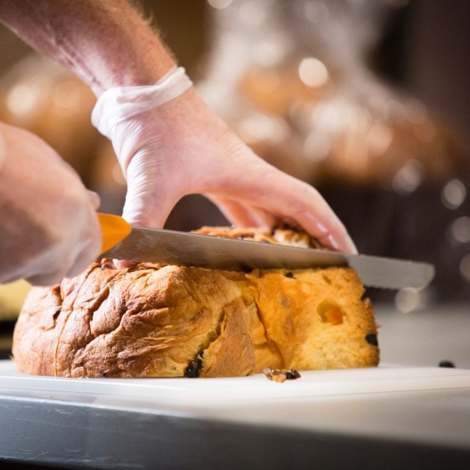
* **the knife distance to camera (cm):** 78.1
* **closer: the latex glove at 202,162 or the white cutting board at 210,386:** white cutting board
* **depth at the panettone crust (cm):** 73.1
